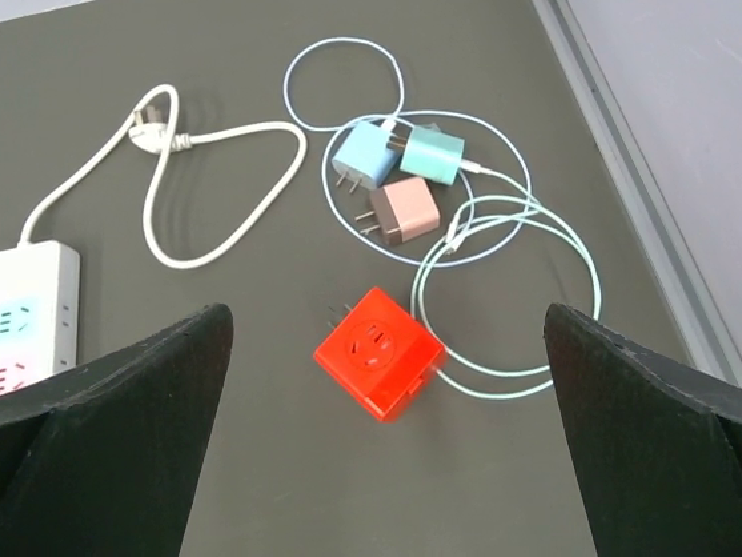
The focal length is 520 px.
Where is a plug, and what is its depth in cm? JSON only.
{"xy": [405, 209], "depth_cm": 39.1}
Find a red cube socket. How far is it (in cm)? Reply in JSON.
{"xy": [378, 353], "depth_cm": 31.7}
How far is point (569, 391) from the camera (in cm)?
12.8
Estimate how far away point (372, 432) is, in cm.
35.7
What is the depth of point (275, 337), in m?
0.387
